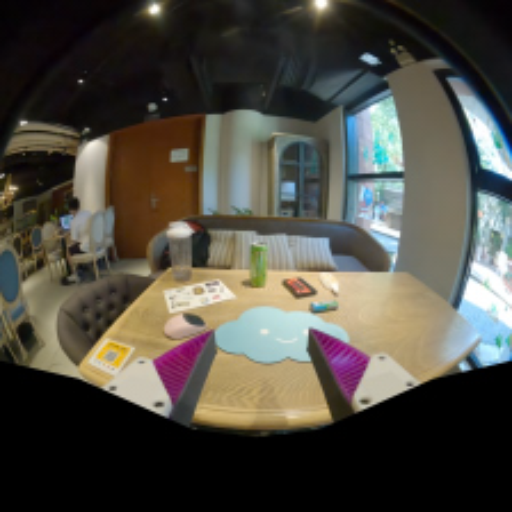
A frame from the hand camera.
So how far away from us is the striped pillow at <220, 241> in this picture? 1.653 m
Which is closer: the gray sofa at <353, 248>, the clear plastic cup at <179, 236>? The clear plastic cup
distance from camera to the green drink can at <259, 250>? 0.660 m
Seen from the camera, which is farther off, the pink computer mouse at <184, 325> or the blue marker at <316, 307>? The blue marker
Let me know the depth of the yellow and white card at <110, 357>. 0.311 m
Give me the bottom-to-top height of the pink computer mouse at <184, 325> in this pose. 0.030 m
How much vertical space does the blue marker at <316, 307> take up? 0.021 m
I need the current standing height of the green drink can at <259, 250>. 0.142 m
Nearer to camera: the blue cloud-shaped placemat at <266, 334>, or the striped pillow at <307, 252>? The blue cloud-shaped placemat
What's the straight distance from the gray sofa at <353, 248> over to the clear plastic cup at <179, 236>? 1.497 m
